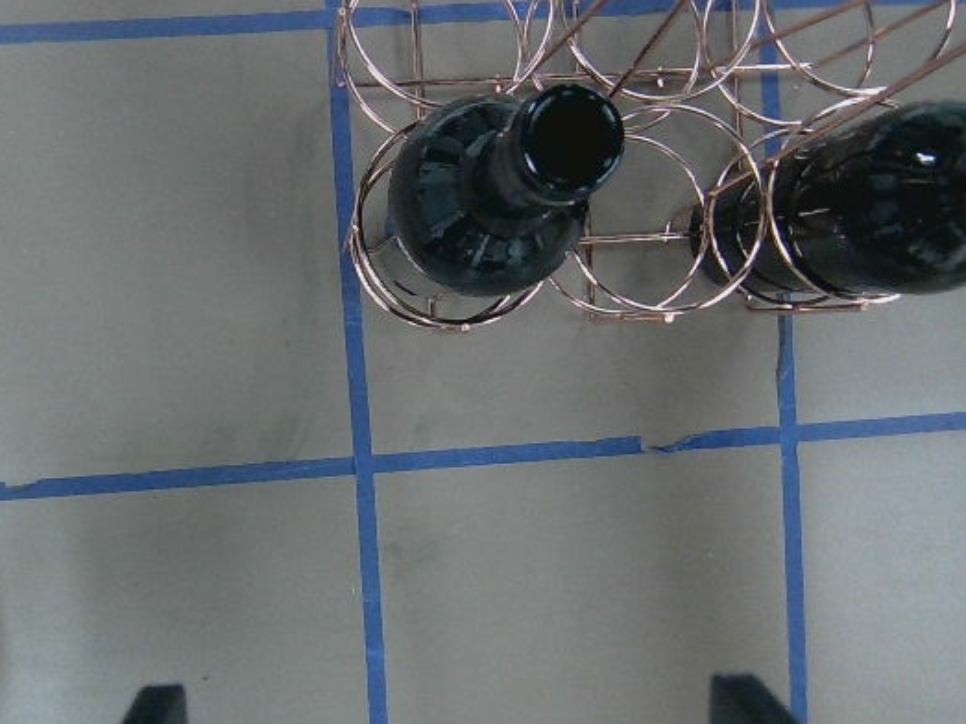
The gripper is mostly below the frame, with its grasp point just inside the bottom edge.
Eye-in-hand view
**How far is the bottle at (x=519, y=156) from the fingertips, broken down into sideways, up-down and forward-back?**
Right: 0.9 in, up: 4.3 in, forward: 2.3 in

